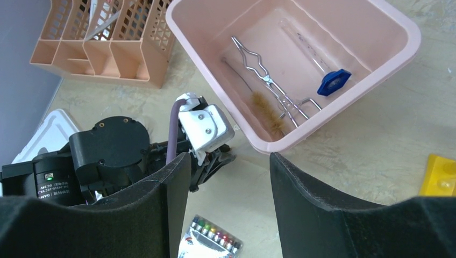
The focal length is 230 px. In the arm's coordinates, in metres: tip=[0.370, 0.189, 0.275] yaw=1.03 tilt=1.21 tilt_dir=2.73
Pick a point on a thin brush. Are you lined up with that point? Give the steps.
Thin brush: at (276, 126)
Where the gripper would land if lowered vertically: (283, 184)
Offset right in the picture ~ -0.004 m
Offset up in the picture ~ 0.099 m
Picture right, in the arm's axes = (cos(yaw), sin(yaw)) = (cos(1.03), sin(1.03)) = (0.515, 0.857)
Picture up, in the arm's axes = (-sin(yaw), cos(yaw)) = (-0.857, 0.515)
Move = offset right * picture right + offset up * picture up = -0.004 * (0.515, 0.857) + 0.099 * (-0.857, 0.515) = (-0.087, 0.048) m
Target = tip + move = (0.370, 0.189) + (-0.087, 0.048) = (0.283, 0.237) m
Length of the move = sqrt((-0.087)**2 + 0.048**2) = 0.099 m
Lined up (within 0.02 m)? 0.099 >= 0.02, so no
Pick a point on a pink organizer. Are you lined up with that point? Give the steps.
Pink organizer: at (361, 36)
Where the gripper would land if lowered vertically: (283, 184)
Offset right in the picture ~ 0.127 m
Offset up in the picture ~ 0.180 m
Picture right, in the arm's axes = (cos(yaw), sin(yaw)) = (cos(1.03), sin(1.03)) = (0.515, 0.857)
Picture up, in the arm's axes = (-sin(yaw), cos(yaw)) = (-0.857, 0.515)
Move = offset right * picture right + offset up * picture up = 0.127 * (0.515, 0.857) + 0.180 * (-0.857, 0.515) = (-0.089, 0.202) m
Target = tip + move = (0.370, 0.189) + (-0.089, 0.202) = (0.281, 0.391) m
Length of the move = sqrt((-0.089)**2 + 0.202**2) = 0.221 m
Lined up (within 0.02 m)? 0.221 >= 0.02, so no
